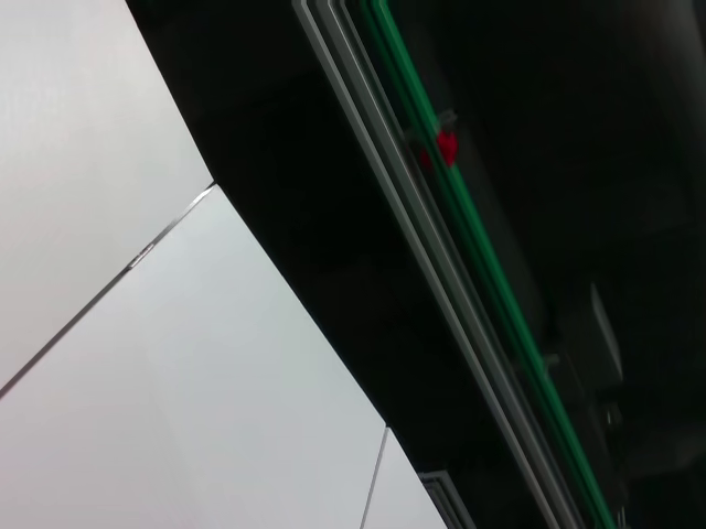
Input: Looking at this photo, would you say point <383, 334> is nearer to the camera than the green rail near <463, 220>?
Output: no
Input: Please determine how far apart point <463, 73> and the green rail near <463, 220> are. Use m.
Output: 0.50
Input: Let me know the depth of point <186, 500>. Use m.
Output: 0.55
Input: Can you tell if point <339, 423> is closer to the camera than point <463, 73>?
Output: yes
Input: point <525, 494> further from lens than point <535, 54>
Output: yes
